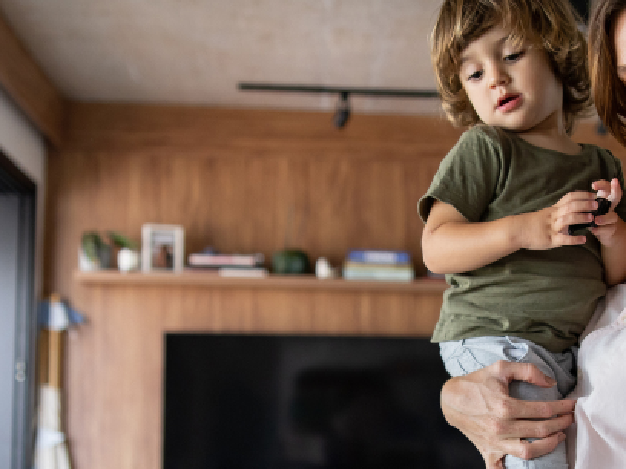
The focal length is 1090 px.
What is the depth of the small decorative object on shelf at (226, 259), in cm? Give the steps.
Edges: (186, 257), (265, 261)
Actual size ≈ 35.4 cm
Size in pixels = √((265 − 186)² + (261 − 257)²) = 79 px
Depth = focal length × actual size / size in pixels = 1090 × 35.4 / 79 = 488.4 cm
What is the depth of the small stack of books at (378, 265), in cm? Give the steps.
Edges: (342, 266), (414, 269)
Actual size ≈ 33.0 cm
Size in pixels = √((414 − 342)² + (269 − 266)²) = 72 px
Depth = focal length × actual size / size in pixels = 1090 × 33.0 / 72 = 499.6 cm
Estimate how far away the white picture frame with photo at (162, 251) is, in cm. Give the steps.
Edges: (163, 224), (163, 272)
Actual size ≈ 22.1 cm
Size in pixels = 272 − 224 = 48 px
Depth = focal length × actual size / size in pixels = 1090 × 22.1 / 48 = 501.9 cm
